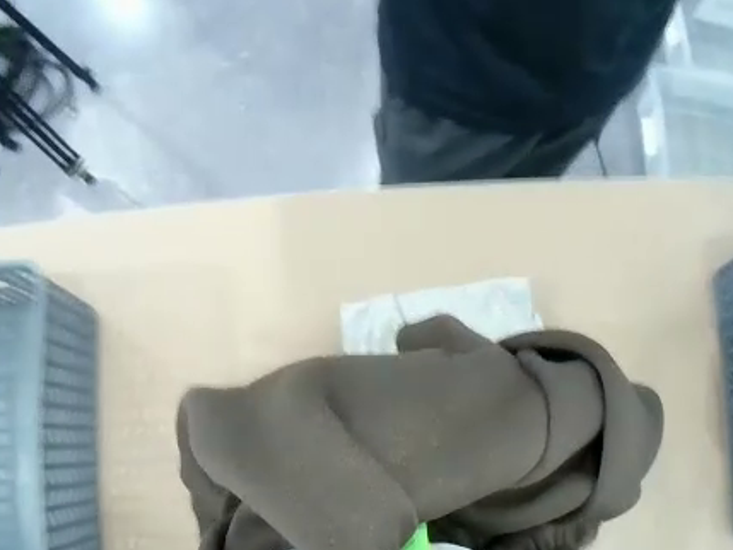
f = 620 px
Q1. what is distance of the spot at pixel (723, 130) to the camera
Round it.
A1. 156 centimeters

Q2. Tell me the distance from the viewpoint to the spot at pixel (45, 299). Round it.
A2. 45 centimeters

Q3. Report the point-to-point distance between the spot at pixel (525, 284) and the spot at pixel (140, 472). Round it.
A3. 40 centimeters

